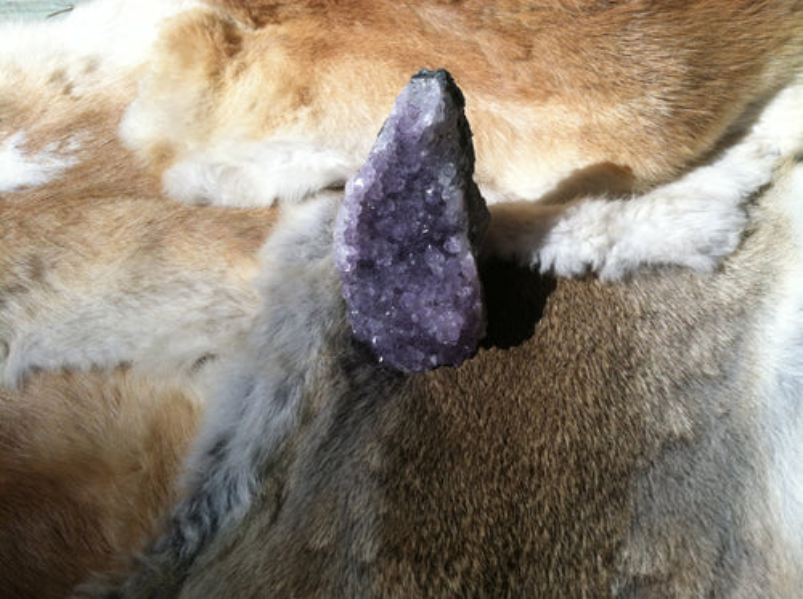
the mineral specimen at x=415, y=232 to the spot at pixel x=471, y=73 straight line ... 8.3cm
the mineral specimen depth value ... 42.5cm
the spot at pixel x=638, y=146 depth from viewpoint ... 46.9cm
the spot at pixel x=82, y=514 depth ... 43.8cm
